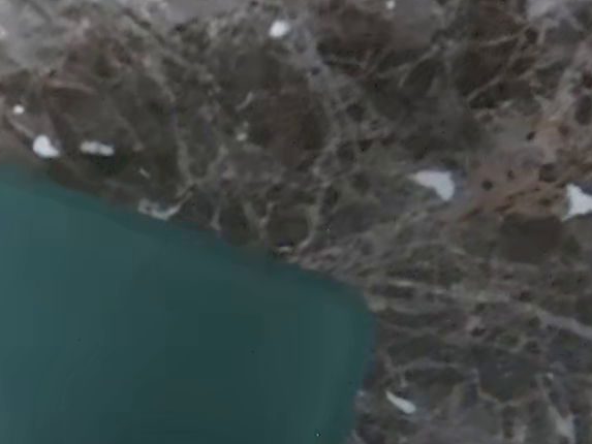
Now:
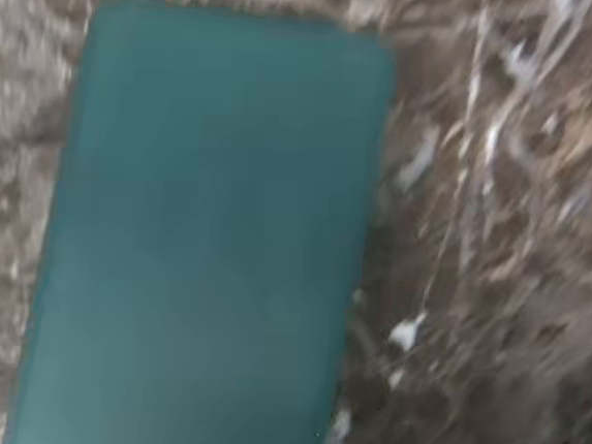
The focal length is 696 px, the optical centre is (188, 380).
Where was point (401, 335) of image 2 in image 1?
out of view
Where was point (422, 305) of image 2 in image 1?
out of view
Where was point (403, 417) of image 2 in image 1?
out of view
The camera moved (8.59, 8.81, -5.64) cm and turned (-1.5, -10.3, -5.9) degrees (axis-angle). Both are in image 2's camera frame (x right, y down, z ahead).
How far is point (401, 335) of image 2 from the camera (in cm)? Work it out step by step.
Match in image 1: out of view, so can't triangulate
Estimated depth ≈ 16.5 cm
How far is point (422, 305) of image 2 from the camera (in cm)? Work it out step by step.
Match in image 1: out of view, so can't triangulate
Estimated depth ≈ 16.4 cm
